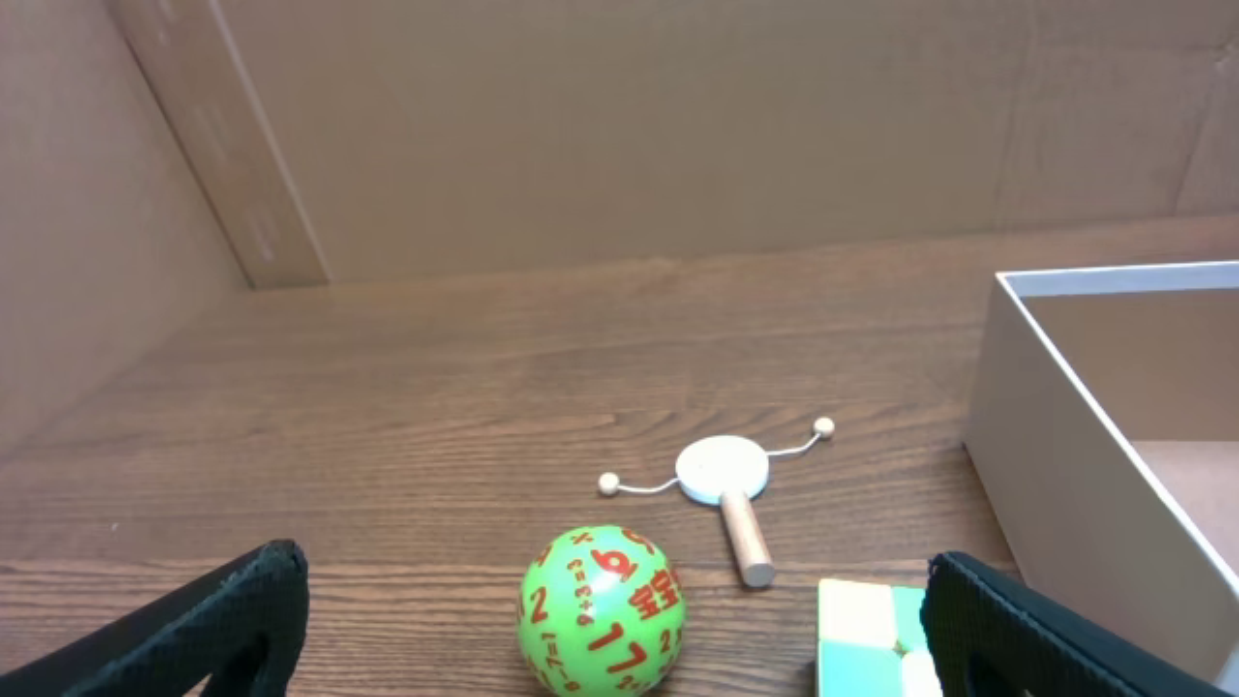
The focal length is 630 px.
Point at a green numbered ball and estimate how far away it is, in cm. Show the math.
Pixel: (601, 608)
Opposite edges: (517, 610), (684, 610)
Size in the image = 684 - 517 = 167 px
Actual size ~ 6.1 cm
Depth = focal length * actual size / size in the image = 630 * 6.1 / 167 = 23.0 cm
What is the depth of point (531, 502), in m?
0.35
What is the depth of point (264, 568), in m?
0.08
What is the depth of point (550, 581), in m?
0.23
